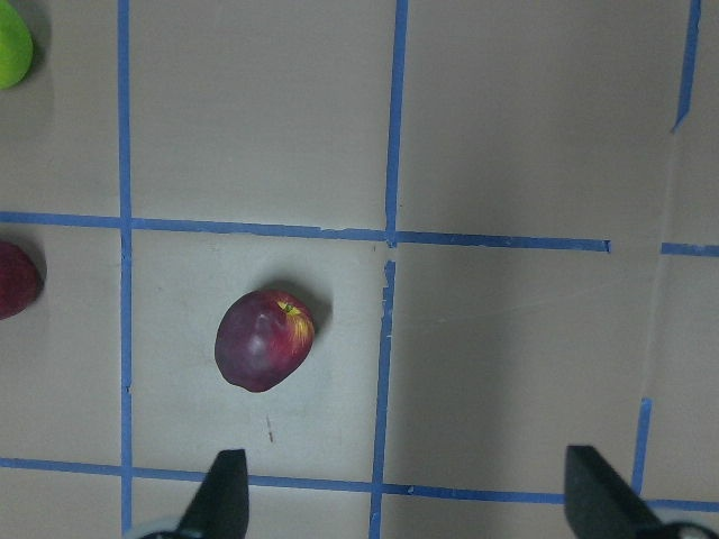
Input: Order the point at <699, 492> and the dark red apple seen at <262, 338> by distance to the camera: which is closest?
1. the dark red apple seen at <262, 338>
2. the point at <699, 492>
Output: 1.
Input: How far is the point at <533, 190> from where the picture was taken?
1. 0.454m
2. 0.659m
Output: 1.
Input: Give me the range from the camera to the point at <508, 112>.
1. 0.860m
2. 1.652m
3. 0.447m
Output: 3.
